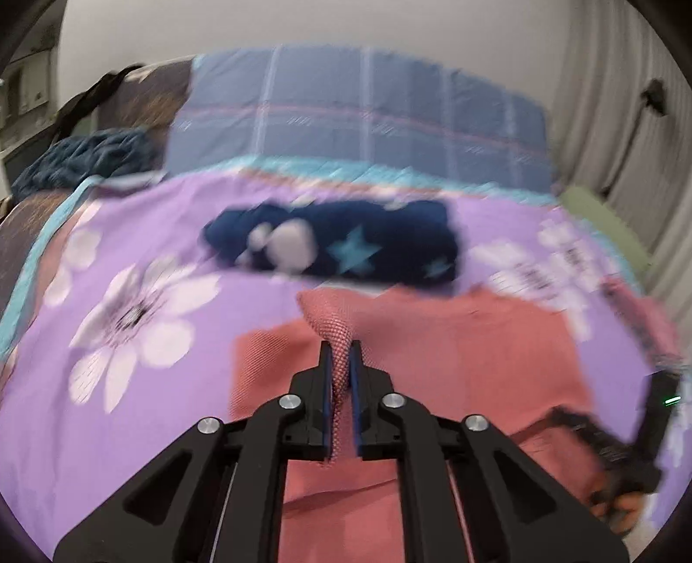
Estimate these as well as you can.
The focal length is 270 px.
What's the camera's distance to the point at <545, 296>? Use mm. A rough figure will do. Don't use digits. -> Three hundred twenty-eight millimetres.
Is there a purple flowered bedsheet in view? Answer yes or no. -> Yes.
I wonder if the blue plaid quilt at pixel <367, 120> is further away from the camera than the point at <449, 236>. Answer yes or no. Don't guess: give null if it isn't shown. -> Yes.
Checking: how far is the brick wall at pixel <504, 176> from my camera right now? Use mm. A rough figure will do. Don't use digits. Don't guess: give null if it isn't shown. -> null
